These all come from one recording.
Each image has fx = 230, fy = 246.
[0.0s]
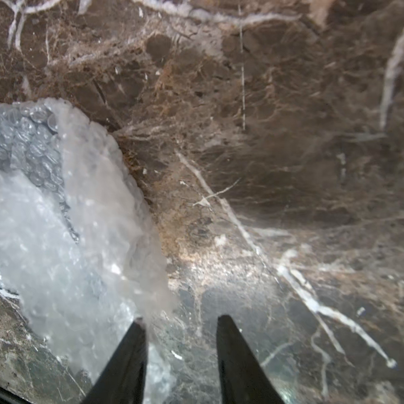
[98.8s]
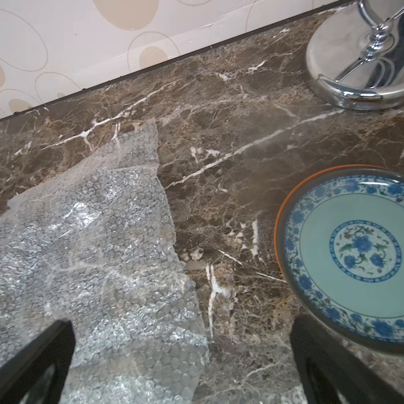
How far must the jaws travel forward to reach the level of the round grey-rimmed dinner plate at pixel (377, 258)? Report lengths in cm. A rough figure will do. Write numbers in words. Ten centimetres
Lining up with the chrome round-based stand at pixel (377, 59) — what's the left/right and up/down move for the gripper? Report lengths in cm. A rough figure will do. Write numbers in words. Twenty-three centimetres right, eleven centimetres up
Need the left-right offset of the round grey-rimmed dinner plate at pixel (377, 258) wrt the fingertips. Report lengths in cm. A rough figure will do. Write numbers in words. Seventeen centimetres right
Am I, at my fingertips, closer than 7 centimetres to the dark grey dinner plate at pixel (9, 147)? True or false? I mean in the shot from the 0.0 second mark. False
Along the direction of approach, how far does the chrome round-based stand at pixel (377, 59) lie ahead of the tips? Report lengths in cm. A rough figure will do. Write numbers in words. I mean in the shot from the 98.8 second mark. Twenty-four centimetres
